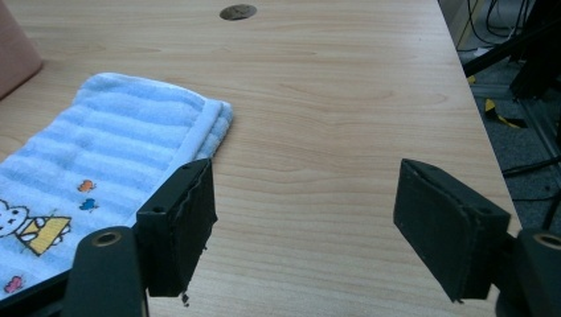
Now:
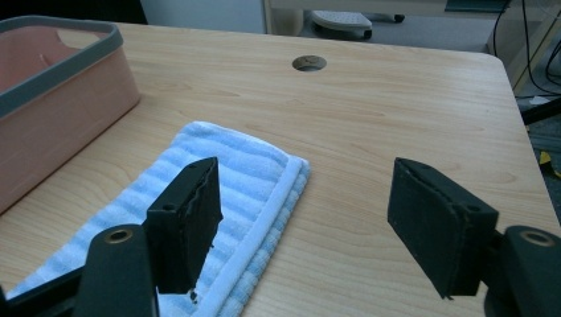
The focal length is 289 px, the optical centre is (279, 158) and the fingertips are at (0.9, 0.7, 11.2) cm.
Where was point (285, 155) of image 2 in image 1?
[200, 97]
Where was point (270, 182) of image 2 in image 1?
[183, 127]
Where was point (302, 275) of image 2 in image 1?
[224, 221]
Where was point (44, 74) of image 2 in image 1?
out of view
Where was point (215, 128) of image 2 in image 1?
[119, 78]
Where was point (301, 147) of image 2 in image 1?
[225, 93]
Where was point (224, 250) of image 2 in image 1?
[129, 205]
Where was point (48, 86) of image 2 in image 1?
out of view
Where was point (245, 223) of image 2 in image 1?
[154, 174]
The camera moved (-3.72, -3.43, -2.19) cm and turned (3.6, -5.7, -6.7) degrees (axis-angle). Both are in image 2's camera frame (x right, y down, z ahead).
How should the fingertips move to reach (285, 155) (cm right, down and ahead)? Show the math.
Match in image 1: (200, 97)
Lens distortion: small
Without the rotation = (200, 97) rotated by (-3.6, 5.7, 6.7) degrees = (237, 110)
Shift in x = 237 - 285 = -48 px
Pixels from centre = 237 - 279 = -42 px
Depth = (focal length * move right - pixels from centre * move ahead) / shift = (289 * (-3.72) - (-42) * (-2.19)) / (-48) = (-1075.08 - 91.98) / (-48) = -1167.06 / (-48) = 24.3 cm
Right of the camera = (x - centre x) * depth / focal length = (285 - 279) * 24.3 / 289 = 0.5 cm
Down from the camera = (y - centre y) * depth / focal length = (155 - 158) * 24.3 / 289 = -0.3 cm
From the fingertips = (right, down, depth) - fingertips = (0.5, -0.3, 24.3) - (0.9, 0.7, 11.2) = (-0.4, -1.0, 13.1) cm
Is that point where the fingertips would close? no
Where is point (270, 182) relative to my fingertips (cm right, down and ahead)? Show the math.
Match in image 1: (183, 127)
Lens distortion: small
Without the rotation = (183, 127) rotated by (-3.6, 5.7, 6.7) degrees = (217, 137)
Shift in x = 217 - 270 = -53 px
Pixels from centre = 217 - 279 = -62 px
Depth = (focal length * move right - pixels from centre * move ahead) / shift = (289 * (-3.72) - (-62) * (-2.19)) / (-53) = (-1075.08 - 135.78) / (-53) = -1210.86 / (-53) = 22.8 cm
Right of the camera = (x - centre x) * depth / focal length = (270 - 279) * 22.8 / 289 = -0.7 cm
Down from the camera = (y - centre y) * depth / focal length = (182 - 158) * 22.8 / 289 = 1.9 cm
From the fingertips = (right, down, depth) - fingertips = (-0.7, 1.9, 22.8) - (0.9, 0.7, 11.2) = (-1.6, 1.2, 11.6) cm
Is that point where the fingertips would close? no
